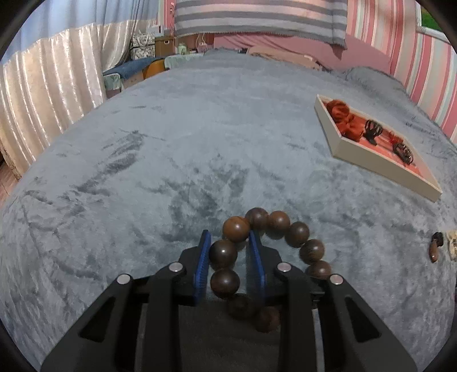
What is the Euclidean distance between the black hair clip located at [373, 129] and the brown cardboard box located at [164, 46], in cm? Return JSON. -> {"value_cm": 209.2}
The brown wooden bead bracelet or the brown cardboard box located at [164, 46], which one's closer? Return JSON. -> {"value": "brown wooden bead bracelet"}
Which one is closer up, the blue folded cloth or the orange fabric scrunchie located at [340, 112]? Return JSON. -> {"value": "orange fabric scrunchie"}
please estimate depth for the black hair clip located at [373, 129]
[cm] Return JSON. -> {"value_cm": 28.3}
